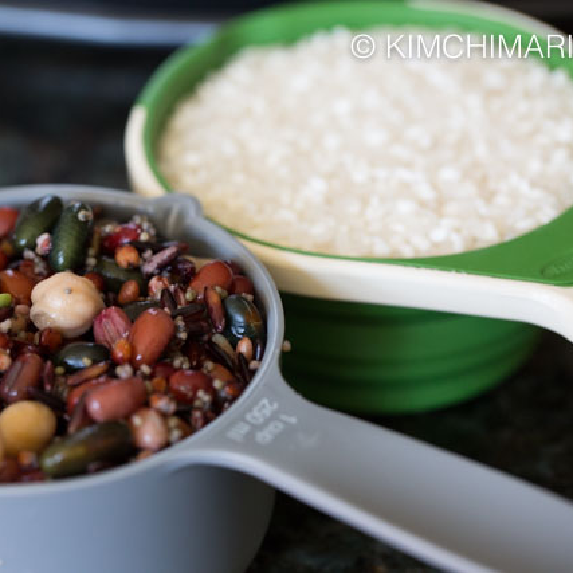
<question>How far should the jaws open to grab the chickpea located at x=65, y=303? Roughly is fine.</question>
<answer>Roughly 0.01 meters.</answer>
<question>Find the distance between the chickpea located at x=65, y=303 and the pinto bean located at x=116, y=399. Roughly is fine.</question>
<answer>Roughly 0.03 meters.</answer>
